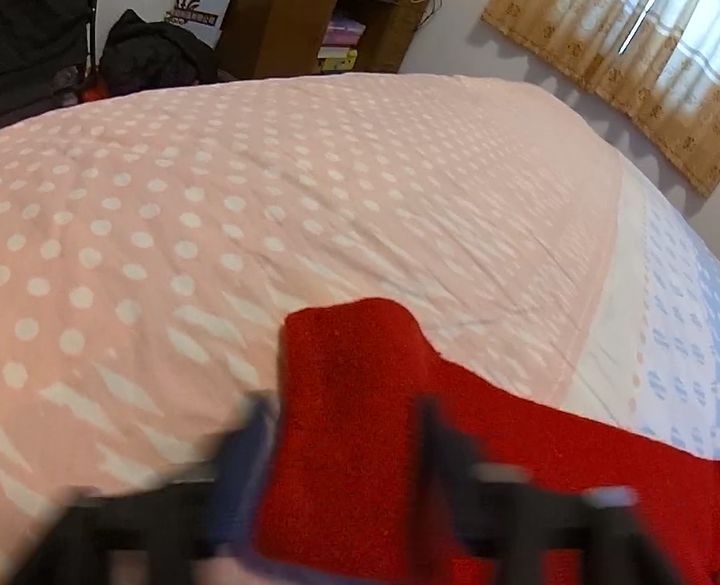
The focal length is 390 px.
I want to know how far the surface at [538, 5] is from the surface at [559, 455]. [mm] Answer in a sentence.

The real-world distance between the surface at [538, 5] and the surface at [559, 455] is approximately 2153 millimeters.

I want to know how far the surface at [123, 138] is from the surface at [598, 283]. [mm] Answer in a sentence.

The real-world distance between the surface at [123, 138] and the surface at [598, 283] is approximately 378 millimeters.

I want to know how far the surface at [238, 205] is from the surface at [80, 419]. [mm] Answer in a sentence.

The real-world distance between the surface at [238, 205] and the surface at [80, 419] is approximately 120 millimeters.

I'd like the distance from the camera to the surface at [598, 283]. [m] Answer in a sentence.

The range from the camera to the surface at [598, 283] is 0.296 meters.

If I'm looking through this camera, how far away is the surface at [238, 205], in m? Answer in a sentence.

The surface at [238, 205] lies at roughly 0.174 meters from the camera.

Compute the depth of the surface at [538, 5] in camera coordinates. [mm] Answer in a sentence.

The depth of the surface at [538, 5] is 1389 millimeters.

